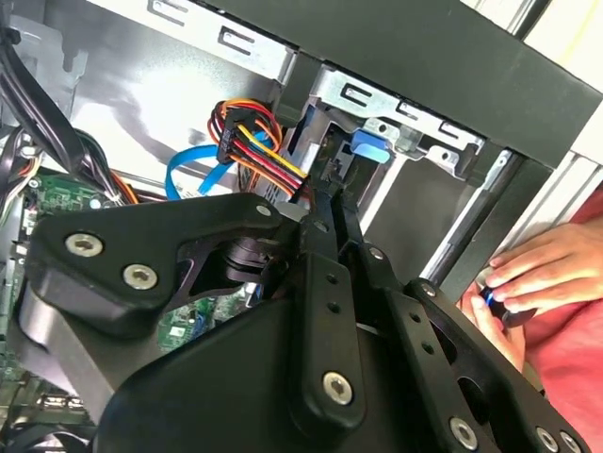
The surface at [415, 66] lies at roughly 0.134 meters from the camera.
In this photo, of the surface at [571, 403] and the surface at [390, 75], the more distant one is the surface at [571, 403].
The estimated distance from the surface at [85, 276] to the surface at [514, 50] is 0.159 meters.
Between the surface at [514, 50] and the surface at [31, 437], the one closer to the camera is the surface at [514, 50].
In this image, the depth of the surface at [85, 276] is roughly 0.066 meters.
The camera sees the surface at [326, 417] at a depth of 0.060 meters.
